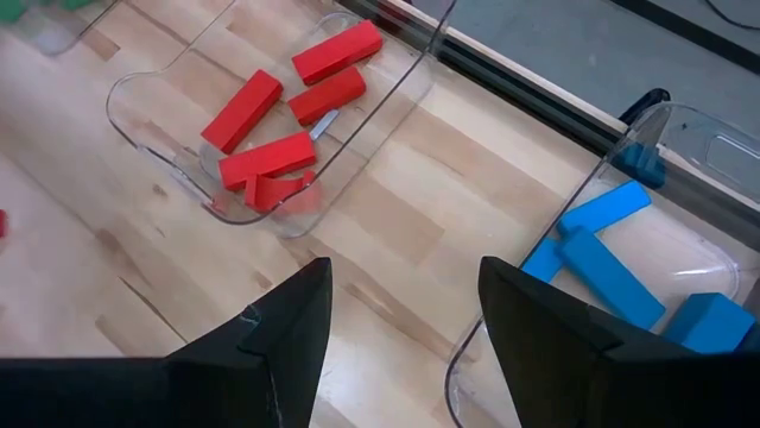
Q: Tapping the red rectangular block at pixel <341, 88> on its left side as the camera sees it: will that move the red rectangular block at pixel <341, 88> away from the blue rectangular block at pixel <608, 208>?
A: No.
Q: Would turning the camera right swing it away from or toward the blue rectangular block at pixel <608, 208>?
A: Toward.
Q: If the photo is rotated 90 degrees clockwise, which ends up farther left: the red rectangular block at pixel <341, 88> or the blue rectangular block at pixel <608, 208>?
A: The blue rectangular block.
